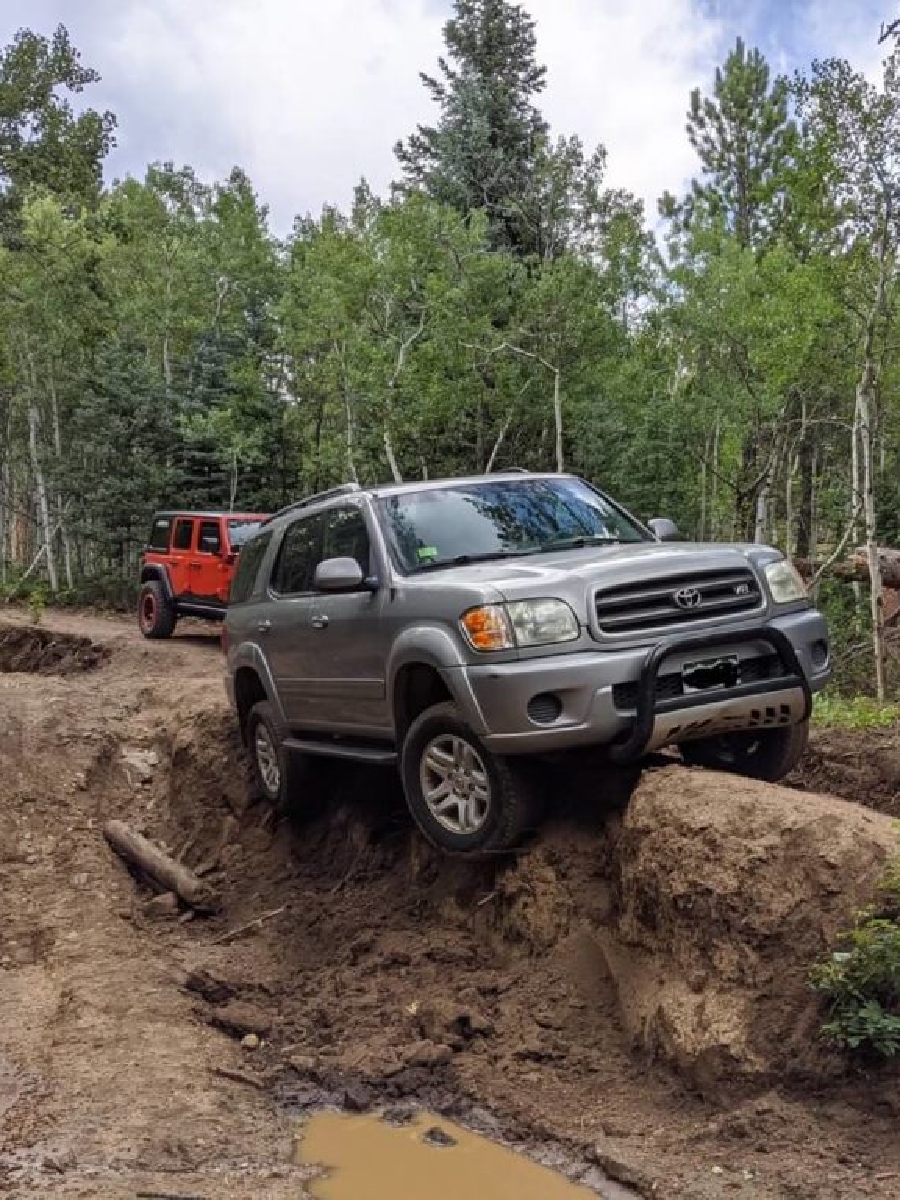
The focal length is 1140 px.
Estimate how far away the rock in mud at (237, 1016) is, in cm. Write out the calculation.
Edges: (210, 1018), (271, 1018)
True span ≈ 34.0 cm
Apparent span = 271 − 210 = 61 px
Depth = focal length × true span ÷ apparent span = 1140 × 34.0 ÷ 61 = 635.4 cm
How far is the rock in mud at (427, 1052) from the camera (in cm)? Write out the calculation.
Edges: (402, 1053), (453, 1054)
True span ≈ 25.3 cm
Apparent span = √((453 − 402)² + (1054 − 1053)²) = 51 px
Depth = focal length × true span ÷ apparent span = 1140 × 25.3 ÷ 51 = 565.5 cm
